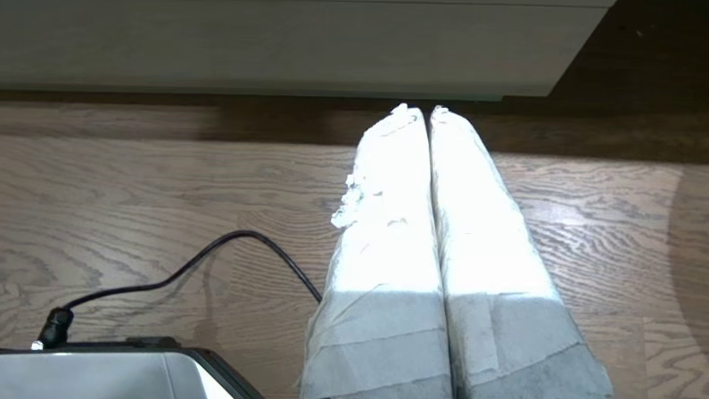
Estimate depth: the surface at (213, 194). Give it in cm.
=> It's roughly 91.2 cm from the lens.
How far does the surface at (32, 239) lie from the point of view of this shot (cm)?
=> I'd estimate 91.7 cm.
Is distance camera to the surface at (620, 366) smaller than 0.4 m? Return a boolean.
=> False
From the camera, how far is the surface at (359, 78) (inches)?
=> I'd estimate 31.0 in.
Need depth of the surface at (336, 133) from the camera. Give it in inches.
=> Depth: 36.0 in.
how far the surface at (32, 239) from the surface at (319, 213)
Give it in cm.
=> Looks like 45.2 cm.
